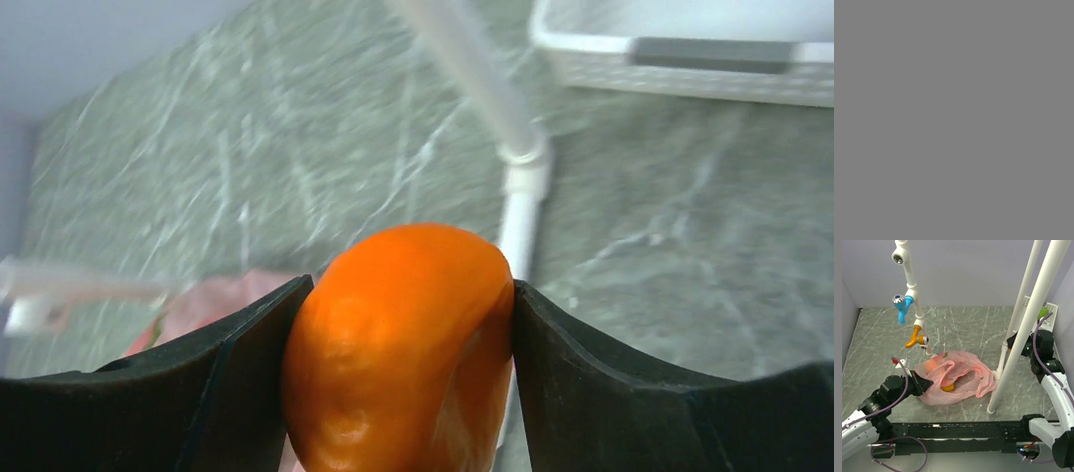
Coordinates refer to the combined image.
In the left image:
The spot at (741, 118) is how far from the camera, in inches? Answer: ~11.6 in.
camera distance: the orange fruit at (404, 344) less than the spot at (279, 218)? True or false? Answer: True.
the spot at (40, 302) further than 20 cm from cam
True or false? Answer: True.
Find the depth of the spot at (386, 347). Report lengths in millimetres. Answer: ~94 mm.
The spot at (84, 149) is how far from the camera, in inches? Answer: ~26.4 in.
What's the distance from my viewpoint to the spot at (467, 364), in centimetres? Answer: ~11.0 cm.
